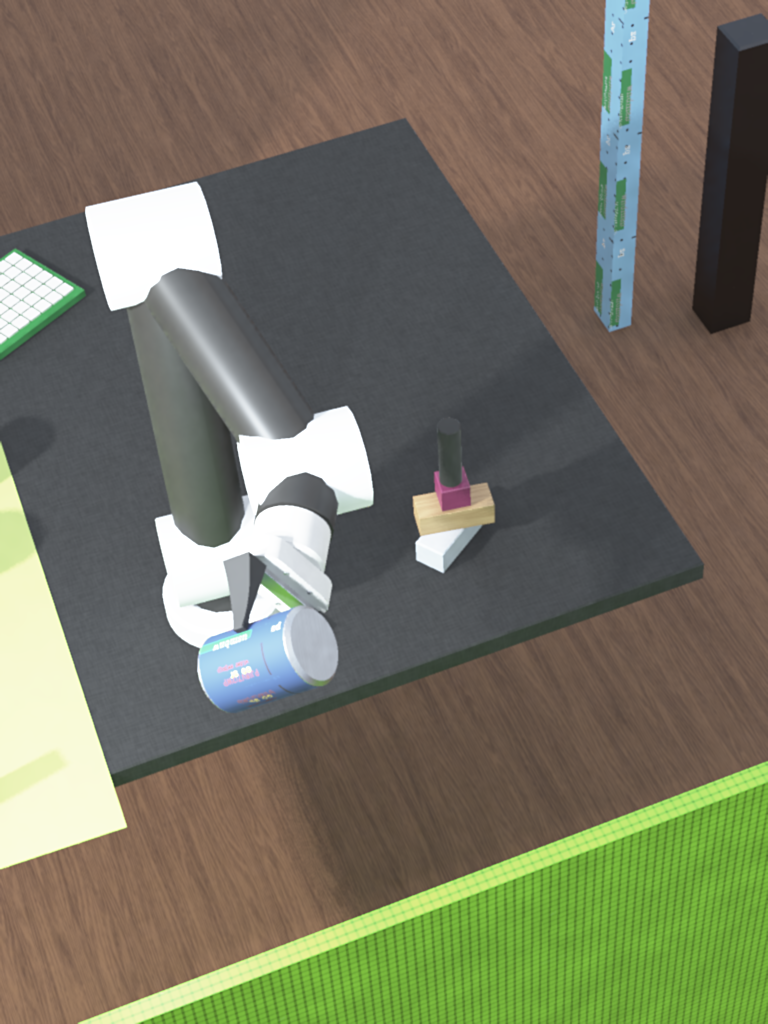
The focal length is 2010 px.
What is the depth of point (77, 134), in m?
4.169
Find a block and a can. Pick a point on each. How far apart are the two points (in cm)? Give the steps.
Block: pixel (453, 518), depth ~ 222.0 cm
Can: pixel (268, 660), depth ~ 176.7 cm
Difference across the image ~ 21.7 cm
Depth difference = 222.0 - 176.7 = 45.3 cm
Straight-line distance = sqrt(difference across the image**2 + depth difference**2) = sqrt(21.7**2 + 45.3**2) = 50.2 cm
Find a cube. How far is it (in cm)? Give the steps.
Pixel: (453, 494)
Opposite edges: (436, 492), (469, 485)
Apparent span = sqrt((469 - 436)**2 + (492 - 485)**2) = 34 px
Physical span ~ 3.6 cm
Depth = focal length * physical span / apparent span = 2010 * 3.6 / 34 = 212.8 cm
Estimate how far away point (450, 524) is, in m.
2.227
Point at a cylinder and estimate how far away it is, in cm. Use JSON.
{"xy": [449, 452], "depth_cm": 214.9}
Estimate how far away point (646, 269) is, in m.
3.812
